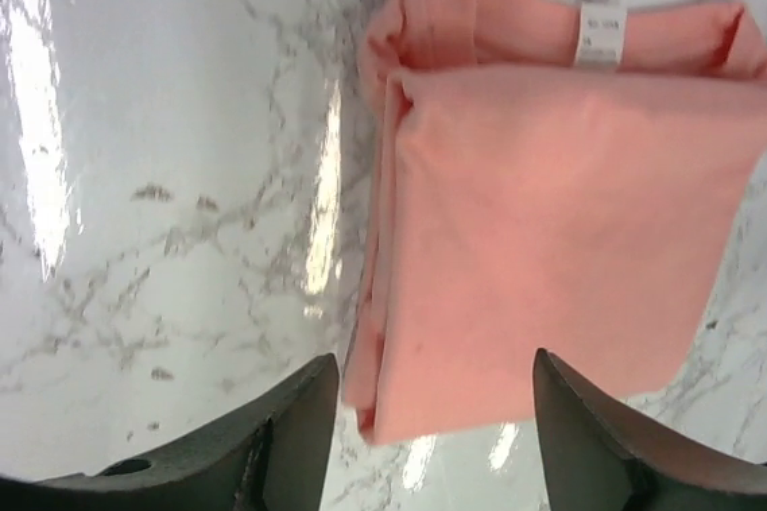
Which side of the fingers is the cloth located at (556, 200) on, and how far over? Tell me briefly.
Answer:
About 5.6 centimetres right, I think.
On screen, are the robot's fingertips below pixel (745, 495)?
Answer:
No.
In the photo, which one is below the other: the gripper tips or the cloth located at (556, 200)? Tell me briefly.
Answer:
The gripper tips appear below the cloth located at (556, 200) in the photo.
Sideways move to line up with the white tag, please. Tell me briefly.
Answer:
Close to 7.6 centimetres right.
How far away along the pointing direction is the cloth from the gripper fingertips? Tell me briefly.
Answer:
Around 10.9 centimetres to go.
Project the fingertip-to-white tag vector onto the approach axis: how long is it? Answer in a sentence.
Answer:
The white tag is 16.3 centimetres ahead.
